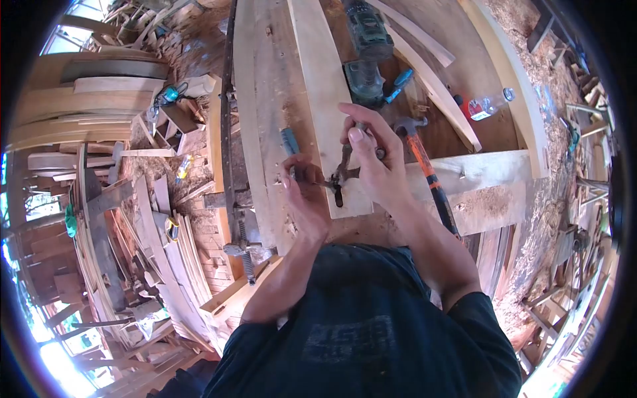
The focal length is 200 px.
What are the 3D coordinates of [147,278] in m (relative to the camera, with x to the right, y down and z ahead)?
(-1.319, 0.607, 1.134)

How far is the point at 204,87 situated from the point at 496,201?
134.9 centimetres

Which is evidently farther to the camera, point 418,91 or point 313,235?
point 418,91

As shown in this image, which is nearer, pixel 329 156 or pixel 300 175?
pixel 300 175

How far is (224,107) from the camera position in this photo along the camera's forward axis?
0.540 meters

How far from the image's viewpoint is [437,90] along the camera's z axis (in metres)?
0.390

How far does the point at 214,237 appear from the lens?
39.53 inches

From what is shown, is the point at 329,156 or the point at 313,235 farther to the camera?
the point at 329,156

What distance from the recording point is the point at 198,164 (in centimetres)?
97.0

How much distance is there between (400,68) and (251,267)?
0.771 meters

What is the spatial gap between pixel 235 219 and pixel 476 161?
689mm

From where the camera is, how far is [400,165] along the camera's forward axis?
0.222 metres

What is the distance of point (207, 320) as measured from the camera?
2.464ft

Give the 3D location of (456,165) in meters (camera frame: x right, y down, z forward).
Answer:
(0.347, -0.089, 0.400)

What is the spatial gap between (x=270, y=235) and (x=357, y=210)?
0.278m

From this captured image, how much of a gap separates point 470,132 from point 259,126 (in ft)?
1.896

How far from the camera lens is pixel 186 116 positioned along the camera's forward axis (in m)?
0.882

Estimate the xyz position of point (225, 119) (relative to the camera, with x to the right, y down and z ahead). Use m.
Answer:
(-0.269, -0.253, 0.546)

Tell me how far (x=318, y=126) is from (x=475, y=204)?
0.482m

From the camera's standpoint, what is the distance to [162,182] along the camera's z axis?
1.006 meters

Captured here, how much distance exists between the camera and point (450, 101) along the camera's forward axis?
382 mm
